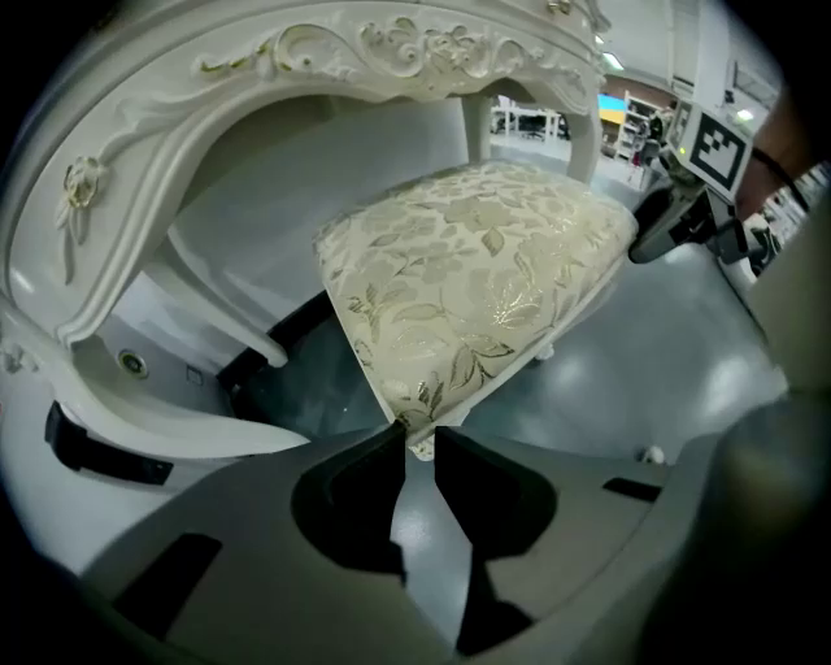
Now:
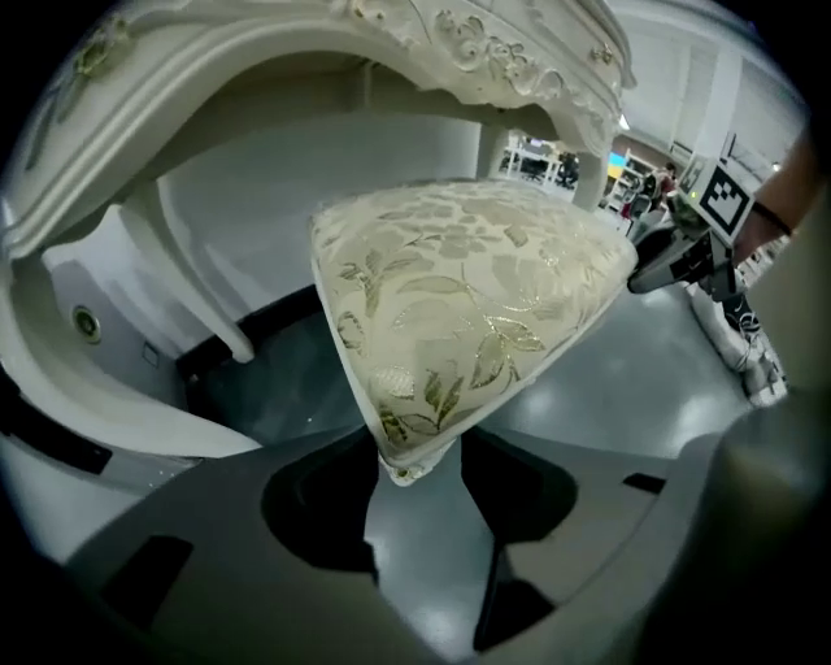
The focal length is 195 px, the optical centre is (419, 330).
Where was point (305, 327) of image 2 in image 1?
[331, 326]
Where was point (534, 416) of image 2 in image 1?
[553, 386]
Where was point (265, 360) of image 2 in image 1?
[298, 361]
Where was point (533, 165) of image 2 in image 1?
[530, 122]
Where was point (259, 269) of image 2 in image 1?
[278, 282]
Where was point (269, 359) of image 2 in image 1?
[302, 360]
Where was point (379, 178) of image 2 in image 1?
[373, 174]
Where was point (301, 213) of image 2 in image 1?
[306, 223]
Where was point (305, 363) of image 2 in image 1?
[335, 359]
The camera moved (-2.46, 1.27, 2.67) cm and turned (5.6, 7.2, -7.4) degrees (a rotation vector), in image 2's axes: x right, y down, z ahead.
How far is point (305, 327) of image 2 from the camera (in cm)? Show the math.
In image 1: (331, 326)
Lens distortion: too large to triangulate
Estimated depth ~ 58.1 cm
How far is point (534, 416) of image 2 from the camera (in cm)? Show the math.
In image 1: (553, 386)
Lens distortion: too large to triangulate
Estimated depth ~ 42.8 cm
